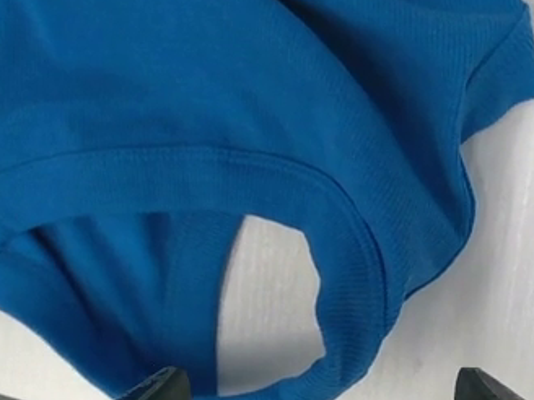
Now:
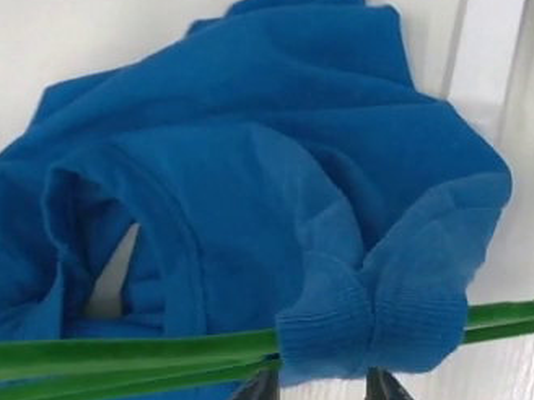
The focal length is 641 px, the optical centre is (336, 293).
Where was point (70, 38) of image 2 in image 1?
out of view
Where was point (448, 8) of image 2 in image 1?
out of view
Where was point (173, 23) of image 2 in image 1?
out of view
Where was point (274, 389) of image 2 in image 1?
on the gripper
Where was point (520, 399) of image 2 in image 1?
out of view
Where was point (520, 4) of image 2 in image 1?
out of view
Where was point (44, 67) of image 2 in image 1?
out of view
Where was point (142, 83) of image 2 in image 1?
out of view
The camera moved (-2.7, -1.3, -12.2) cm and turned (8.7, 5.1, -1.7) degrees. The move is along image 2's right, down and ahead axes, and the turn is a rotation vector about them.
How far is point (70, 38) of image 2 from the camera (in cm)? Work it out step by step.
Match in image 1: out of view, so can't triangulate
Estimated depth ~ 38.1 cm
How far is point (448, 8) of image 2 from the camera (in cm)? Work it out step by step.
Match in image 1: out of view, so can't triangulate
Estimated depth ~ 34.6 cm
